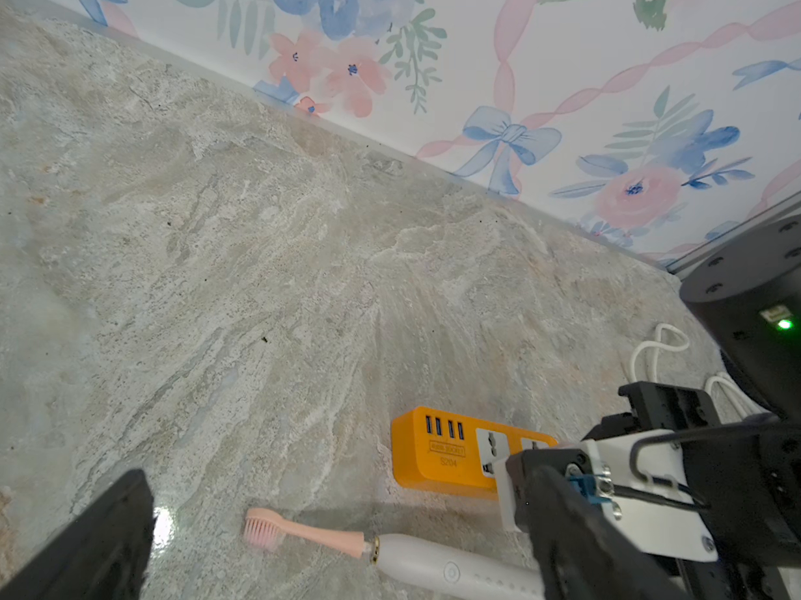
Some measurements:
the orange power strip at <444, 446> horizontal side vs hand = Right.
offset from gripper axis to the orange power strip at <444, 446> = 78 millimetres right, 196 millimetres down.
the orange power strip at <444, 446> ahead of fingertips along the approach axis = 168 millimetres.
